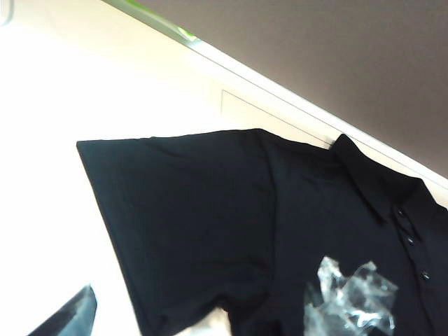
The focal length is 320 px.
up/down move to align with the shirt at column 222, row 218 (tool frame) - down by 3 inches
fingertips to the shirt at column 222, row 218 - 6 inches
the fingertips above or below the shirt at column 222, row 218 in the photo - below
